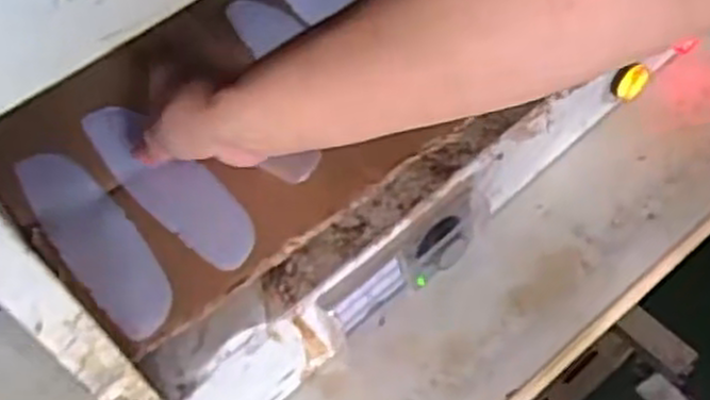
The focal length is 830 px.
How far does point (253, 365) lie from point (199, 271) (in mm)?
62

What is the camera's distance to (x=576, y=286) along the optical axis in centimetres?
53.5

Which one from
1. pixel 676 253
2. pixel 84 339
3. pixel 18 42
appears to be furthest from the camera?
pixel 676 253

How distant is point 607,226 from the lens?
56.0 cm

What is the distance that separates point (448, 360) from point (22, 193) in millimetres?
281

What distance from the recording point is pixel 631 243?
54.6 cm

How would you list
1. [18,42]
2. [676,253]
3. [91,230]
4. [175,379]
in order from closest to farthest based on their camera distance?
[18,42] < [175,379] < [91,230] < [676,253]

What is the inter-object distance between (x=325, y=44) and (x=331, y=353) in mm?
235

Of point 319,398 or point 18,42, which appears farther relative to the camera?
point 319,398

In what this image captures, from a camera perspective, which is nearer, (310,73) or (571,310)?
(310,73)

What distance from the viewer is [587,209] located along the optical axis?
0.570m

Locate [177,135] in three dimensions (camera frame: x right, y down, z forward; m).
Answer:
(-0.091, -0.033, 0.427)

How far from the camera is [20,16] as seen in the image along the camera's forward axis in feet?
0.796

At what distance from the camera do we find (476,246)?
0.560 metres

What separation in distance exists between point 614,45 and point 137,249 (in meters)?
0.299

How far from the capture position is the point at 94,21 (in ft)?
0.855

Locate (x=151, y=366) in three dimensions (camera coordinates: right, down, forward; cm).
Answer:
(-10.7, 8.8, 44.3)

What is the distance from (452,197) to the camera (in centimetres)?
50.6

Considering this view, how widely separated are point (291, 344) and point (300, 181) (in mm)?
96

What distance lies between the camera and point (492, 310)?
1.766 ft

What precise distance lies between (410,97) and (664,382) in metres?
0.988

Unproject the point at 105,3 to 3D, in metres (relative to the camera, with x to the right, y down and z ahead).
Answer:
(-0.076, -0.060, 0.257)

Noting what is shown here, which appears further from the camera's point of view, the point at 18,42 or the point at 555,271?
the point at 555,271
